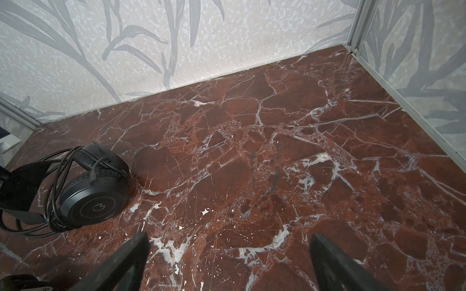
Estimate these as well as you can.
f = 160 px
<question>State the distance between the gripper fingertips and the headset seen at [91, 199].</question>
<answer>29.8 cm.</answer>
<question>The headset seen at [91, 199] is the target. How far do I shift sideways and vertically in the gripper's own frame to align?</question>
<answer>Left 22.9 cm, then down 11.4 cm.</answer>
